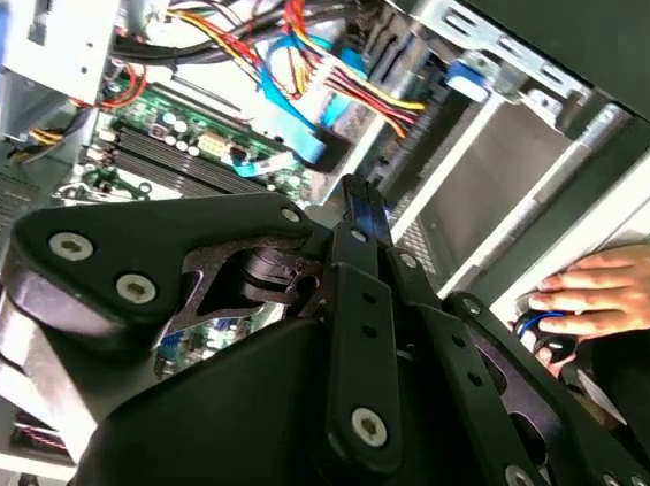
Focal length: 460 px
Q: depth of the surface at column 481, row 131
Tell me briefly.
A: From the lens, the surface at column 481, row 131 is about 31.6 centimeters away.
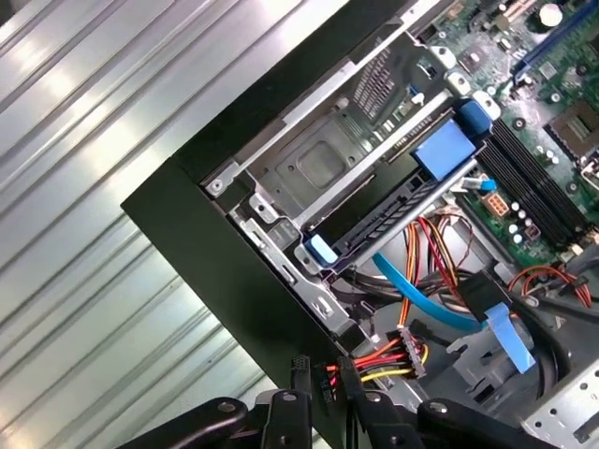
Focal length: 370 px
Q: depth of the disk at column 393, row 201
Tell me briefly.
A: From the lens, the disk at column 393, row 201 is about 19.7 centimeters away.
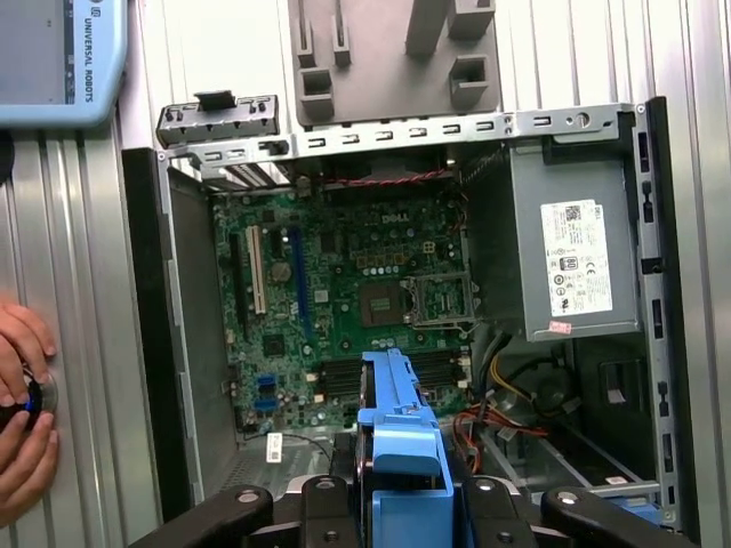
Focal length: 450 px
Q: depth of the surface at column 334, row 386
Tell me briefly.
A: From the lens, the surface at column 334, row 386 is about 44.9 centimeters away.
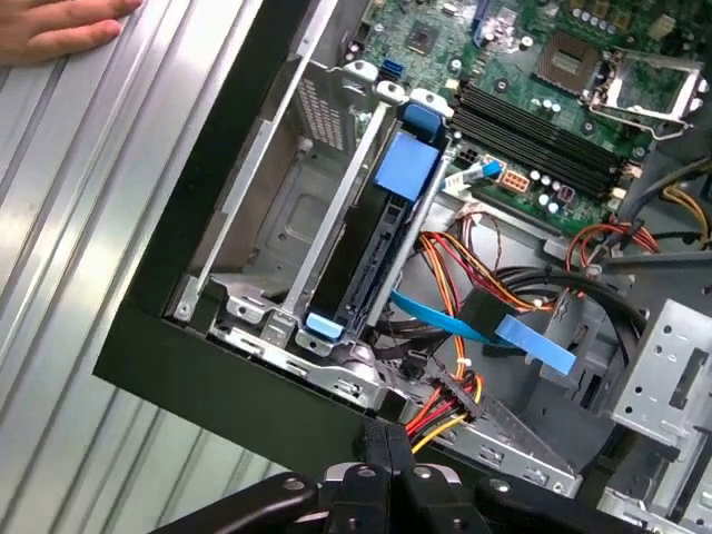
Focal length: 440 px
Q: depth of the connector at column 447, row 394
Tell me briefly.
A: From the lens, the connector at column 447, row 394 is about 19.0 centimeters away.
